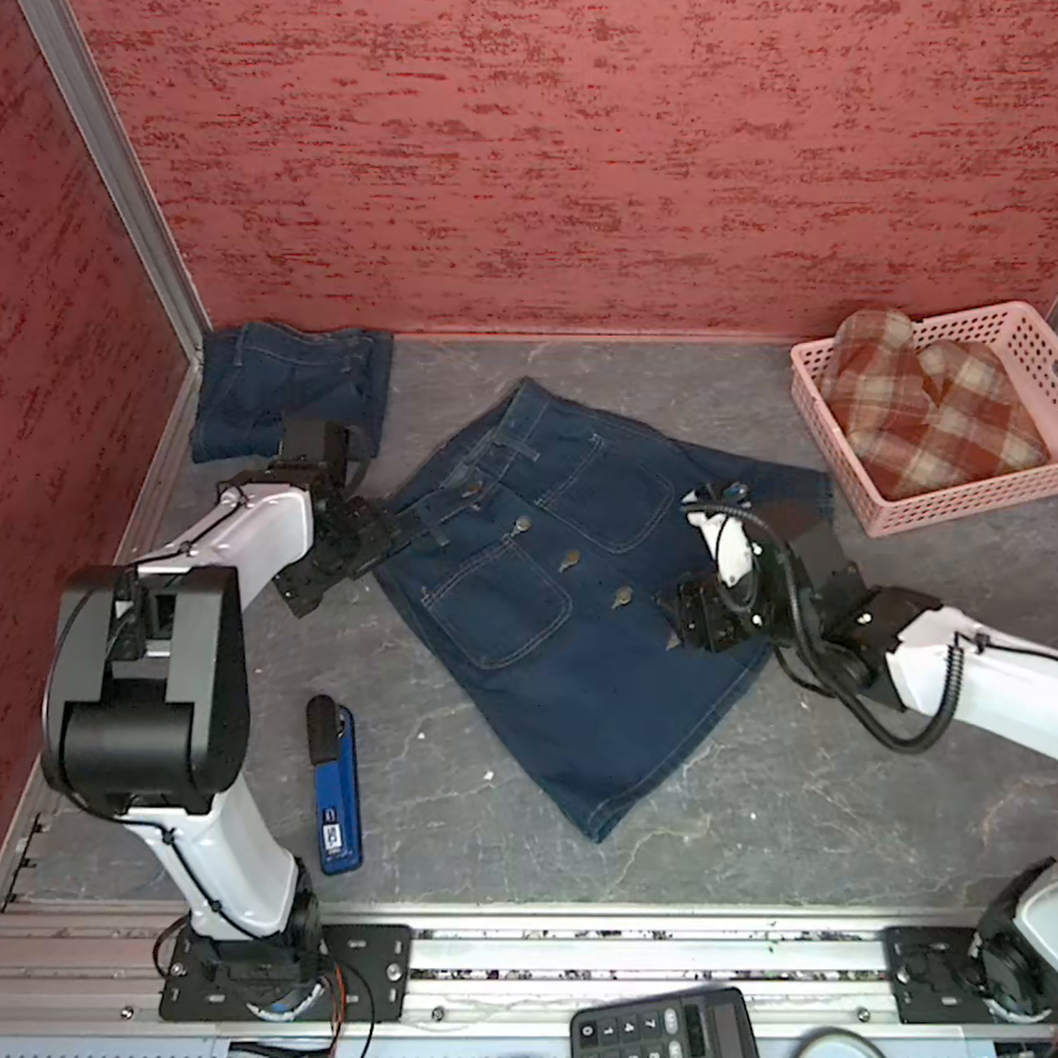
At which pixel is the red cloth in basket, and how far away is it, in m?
(893, 401), 1.070 m
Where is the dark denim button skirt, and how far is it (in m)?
(243, 363), 1.135 m
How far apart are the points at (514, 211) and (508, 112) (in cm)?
13.6
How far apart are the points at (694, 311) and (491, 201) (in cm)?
32.7
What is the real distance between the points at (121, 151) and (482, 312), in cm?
47.4
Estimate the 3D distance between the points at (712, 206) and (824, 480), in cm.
36.1
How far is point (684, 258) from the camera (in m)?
1.160
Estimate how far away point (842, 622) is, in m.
0.669
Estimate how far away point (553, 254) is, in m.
1.157
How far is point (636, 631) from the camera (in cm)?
95.2
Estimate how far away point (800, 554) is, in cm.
66.7
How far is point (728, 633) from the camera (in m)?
0.789
